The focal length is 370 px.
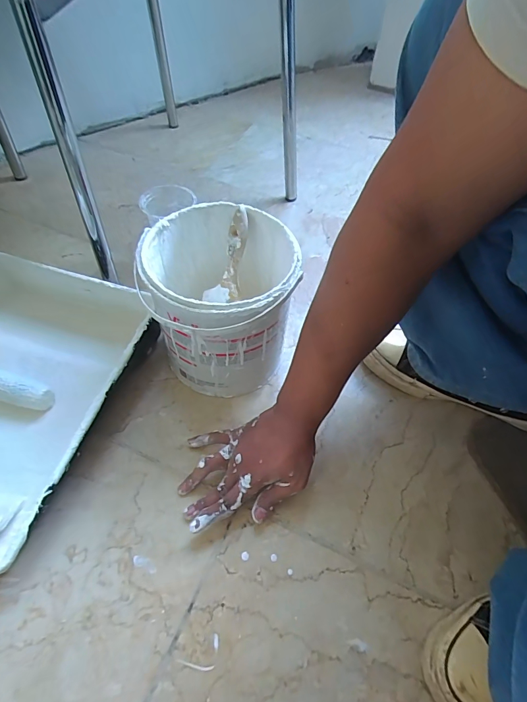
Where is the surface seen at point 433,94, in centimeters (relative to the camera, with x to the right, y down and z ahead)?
(11.0, -16.5, 23.8)

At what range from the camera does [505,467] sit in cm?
47.7

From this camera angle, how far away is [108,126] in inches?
35.70

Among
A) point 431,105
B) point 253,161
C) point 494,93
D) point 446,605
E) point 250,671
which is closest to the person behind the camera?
point 494,93

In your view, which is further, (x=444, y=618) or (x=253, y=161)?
(x=253, y=161)

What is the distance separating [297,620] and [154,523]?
183 millimetres

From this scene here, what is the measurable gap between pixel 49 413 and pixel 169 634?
286mm

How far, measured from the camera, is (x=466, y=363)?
0.443 m

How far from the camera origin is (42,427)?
17.91 inches

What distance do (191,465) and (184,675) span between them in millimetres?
199

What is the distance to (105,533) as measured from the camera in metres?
0.414

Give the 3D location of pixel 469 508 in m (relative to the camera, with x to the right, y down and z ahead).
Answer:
(0.249, 0.191, 0.449)

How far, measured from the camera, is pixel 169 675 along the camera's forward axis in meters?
0.349

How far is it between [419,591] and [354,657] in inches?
3.78

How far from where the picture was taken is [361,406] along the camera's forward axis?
0.528 metres

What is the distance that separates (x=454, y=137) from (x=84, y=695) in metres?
0.540

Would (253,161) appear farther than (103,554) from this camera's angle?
Yes

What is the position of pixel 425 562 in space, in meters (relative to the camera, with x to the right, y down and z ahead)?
(0.182, 0.237, 0.416)

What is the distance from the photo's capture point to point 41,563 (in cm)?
39.4

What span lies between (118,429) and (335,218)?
59.3 cm

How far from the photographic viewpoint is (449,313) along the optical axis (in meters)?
0.416

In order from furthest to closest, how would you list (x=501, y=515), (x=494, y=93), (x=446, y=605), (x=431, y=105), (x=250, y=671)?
(x=501, y=515), (x=446, y=605), (x=250, y=671), (x=431, y=105), (x=494, y=93)

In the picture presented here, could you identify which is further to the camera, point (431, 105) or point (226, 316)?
point (226, 316)
